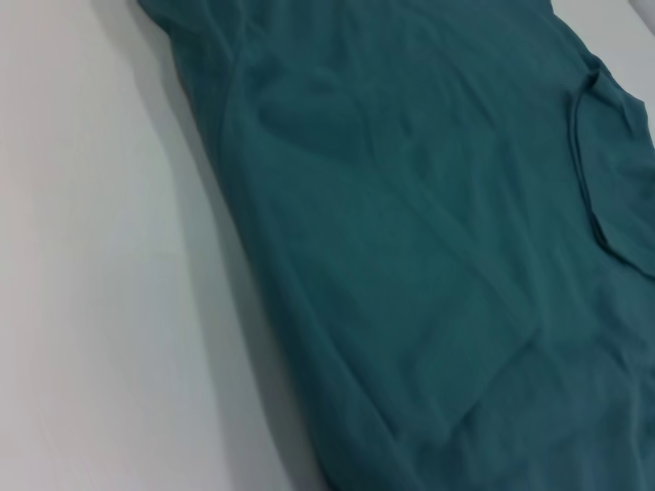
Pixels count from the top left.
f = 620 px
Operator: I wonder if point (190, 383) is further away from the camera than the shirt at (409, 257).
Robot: nope
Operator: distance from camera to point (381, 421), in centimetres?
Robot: ~22.5 centimetres
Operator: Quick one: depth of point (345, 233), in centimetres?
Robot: ~27.3 centimetres
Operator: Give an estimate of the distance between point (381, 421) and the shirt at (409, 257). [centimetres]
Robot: ~8.9 centimetres
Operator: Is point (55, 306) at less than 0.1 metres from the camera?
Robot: nope
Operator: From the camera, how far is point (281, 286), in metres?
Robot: ~0.231 metres
